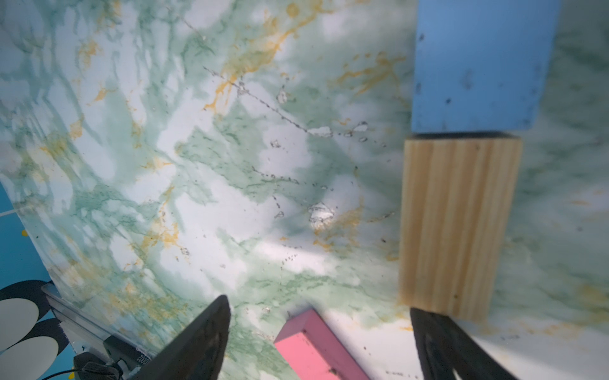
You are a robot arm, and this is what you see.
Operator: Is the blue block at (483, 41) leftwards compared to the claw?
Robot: no
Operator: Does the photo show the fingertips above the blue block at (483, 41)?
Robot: no
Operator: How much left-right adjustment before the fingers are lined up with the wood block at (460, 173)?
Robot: 4 cm right
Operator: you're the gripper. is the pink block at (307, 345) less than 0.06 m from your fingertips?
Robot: yes
